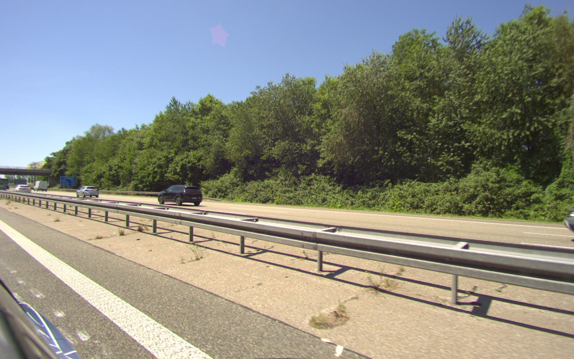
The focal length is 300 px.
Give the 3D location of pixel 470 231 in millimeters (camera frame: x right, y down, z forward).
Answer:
(7205, 1976, 11417)

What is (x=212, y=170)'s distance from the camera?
47.6m

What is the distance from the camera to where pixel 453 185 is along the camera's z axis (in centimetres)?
2515

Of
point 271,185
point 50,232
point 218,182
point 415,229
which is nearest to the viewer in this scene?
point 50,232

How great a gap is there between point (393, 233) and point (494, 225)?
8.12 metres

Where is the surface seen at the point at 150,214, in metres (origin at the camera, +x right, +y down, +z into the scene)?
(-3.71, 0.99, 8.37)

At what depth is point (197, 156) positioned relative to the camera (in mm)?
49261

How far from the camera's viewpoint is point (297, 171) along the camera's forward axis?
37339mm

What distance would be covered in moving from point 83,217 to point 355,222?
12355mm

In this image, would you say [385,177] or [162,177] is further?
[162,177]

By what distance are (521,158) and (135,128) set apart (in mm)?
76883

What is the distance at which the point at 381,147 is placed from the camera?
29742mm

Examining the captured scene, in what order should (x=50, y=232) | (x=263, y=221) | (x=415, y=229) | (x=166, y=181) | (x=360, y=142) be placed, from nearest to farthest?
(x=50, y=232) < (x=415, y=229) < (x=263, y=221) < (x=360, y=142) < (x=166, y=181)

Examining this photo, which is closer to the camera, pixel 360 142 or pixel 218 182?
pixel 360 142

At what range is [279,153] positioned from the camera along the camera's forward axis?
125 ft

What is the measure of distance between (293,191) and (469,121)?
18.7 metres

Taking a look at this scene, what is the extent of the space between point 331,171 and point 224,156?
64.8ft

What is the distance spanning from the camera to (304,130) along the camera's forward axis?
37.8 metres

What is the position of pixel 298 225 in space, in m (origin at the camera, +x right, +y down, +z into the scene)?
(0.63, 1.82, 11.94)

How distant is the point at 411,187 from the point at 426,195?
146 centimetres

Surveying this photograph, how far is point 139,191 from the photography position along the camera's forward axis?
199 ft

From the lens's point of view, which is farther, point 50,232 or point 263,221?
point 263,221

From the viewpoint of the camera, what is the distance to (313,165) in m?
37.7
